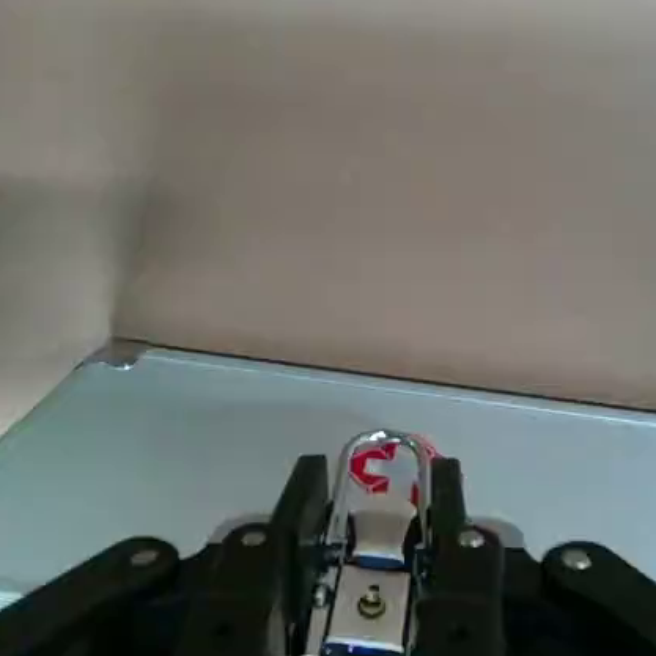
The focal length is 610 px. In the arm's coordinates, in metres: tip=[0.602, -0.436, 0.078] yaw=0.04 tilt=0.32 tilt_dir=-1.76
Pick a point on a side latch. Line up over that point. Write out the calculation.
Side latch: at (376, 587)
Spot straight below the gripper: (381, 489)
Error right in the image ≈ 0.003 m
Error up in the image ≈ -0.003 m
Image right, in the arm's axes = (cos(yaw), sin(yaw)) = (cos(0.04), sin(0.04)) = (0.999, 0.040)
Image up, in the arm's axes = (-sin(yaw), cos(yaw)) = (-0.040, 0.999)
Move = error right · image right + error up · image up = 0.003 · (0.999, 0.040) + (-0.003) · (-0.040, 0.999) = (0.003, -0.003) m
Target = tip + move = (0.602, -0.436) + (0.003, -0.003) = (0.605, -0.439) m
Length of the move = √(0.003² + (-0.003)²) = 0.004 m
Lined up before moving (within 0.02 m)? 0.004 < 0.02, so yes
